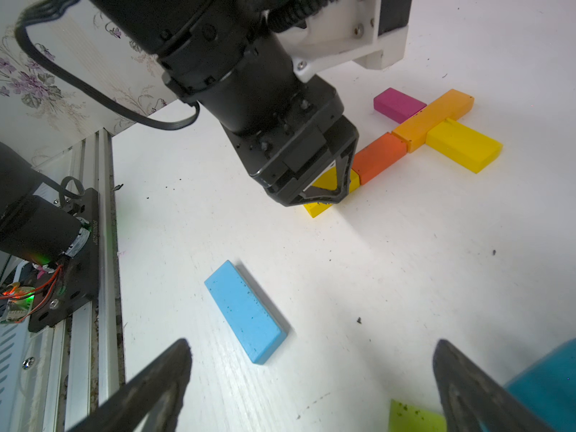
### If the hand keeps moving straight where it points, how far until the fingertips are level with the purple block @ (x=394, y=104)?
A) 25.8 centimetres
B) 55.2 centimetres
A

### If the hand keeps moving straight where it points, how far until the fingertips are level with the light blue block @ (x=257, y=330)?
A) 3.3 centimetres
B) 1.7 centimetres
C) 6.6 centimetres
C

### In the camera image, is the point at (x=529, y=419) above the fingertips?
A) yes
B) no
B

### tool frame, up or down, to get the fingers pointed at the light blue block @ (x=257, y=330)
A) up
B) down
B

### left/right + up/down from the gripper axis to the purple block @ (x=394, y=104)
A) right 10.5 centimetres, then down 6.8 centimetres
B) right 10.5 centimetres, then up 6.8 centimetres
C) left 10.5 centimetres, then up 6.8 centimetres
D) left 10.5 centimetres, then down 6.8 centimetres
B

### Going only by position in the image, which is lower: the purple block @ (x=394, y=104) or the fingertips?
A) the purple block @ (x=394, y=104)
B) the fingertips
B

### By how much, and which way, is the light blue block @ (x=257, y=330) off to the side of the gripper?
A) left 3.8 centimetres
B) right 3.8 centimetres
A

